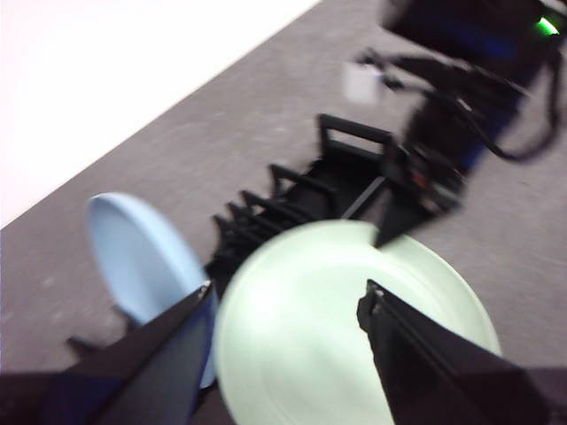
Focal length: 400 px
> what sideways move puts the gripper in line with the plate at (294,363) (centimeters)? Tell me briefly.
Just about 0.2cm right.
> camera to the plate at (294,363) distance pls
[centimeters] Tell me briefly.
About 27.8cm from the camera.
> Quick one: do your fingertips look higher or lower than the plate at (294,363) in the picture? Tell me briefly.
The fingertips are higher in the picture.
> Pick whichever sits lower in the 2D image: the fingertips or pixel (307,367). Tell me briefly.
In the 2D image, pixel (307,367) appears lower than the fingertips.
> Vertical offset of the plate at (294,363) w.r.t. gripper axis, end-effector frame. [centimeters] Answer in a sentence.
Go 12.3cm down.
